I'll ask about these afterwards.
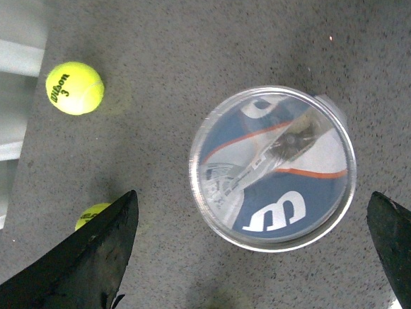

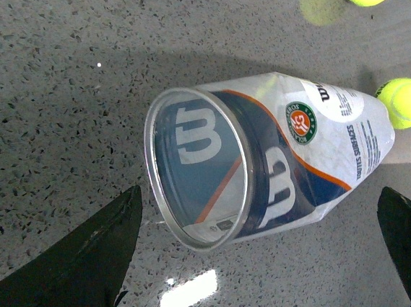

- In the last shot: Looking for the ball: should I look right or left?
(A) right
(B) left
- A
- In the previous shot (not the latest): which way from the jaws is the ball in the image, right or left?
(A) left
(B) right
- A
